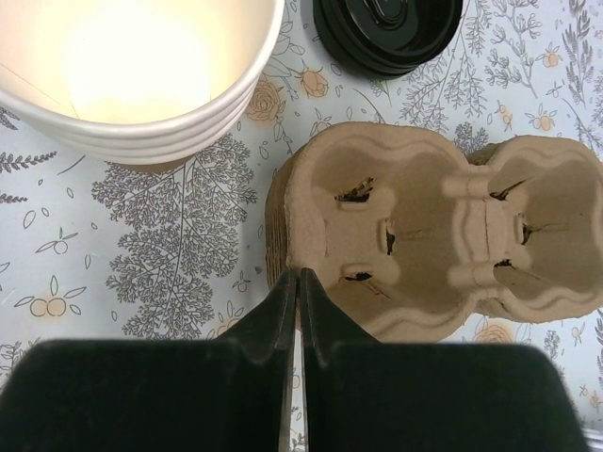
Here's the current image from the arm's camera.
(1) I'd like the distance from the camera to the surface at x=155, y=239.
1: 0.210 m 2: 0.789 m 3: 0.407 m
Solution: 1: 0.210 m
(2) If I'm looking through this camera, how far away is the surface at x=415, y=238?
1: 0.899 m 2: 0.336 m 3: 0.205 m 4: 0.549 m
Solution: 3: 0.205 m
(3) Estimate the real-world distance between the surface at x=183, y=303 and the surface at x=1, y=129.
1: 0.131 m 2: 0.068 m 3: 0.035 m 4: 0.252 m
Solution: 1: 0.131 m
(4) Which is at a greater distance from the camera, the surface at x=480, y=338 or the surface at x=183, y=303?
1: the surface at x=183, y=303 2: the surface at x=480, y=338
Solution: 2: the surface at x=480, y=338
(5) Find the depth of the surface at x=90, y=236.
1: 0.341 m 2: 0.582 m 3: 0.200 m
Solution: 3: 0.200 m
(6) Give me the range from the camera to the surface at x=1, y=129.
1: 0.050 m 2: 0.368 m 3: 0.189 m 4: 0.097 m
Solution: 3: 0.189 m
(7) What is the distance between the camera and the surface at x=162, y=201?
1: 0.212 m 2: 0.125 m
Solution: 1: 0.212 m
